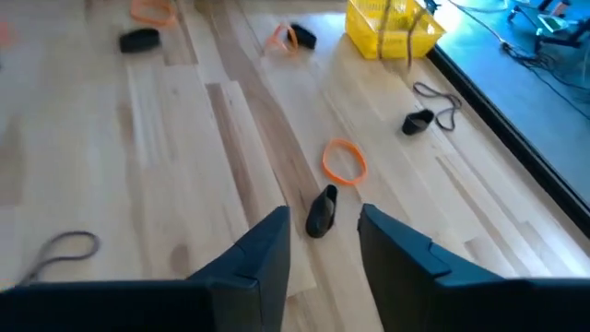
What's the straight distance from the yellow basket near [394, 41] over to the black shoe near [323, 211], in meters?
0.331 meters.
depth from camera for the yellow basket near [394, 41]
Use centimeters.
48.1 centimeters.
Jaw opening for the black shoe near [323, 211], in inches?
1.0 inches.
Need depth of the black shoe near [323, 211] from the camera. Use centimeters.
30.0 centimeters.
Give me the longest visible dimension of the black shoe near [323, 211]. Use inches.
2.2 inches.
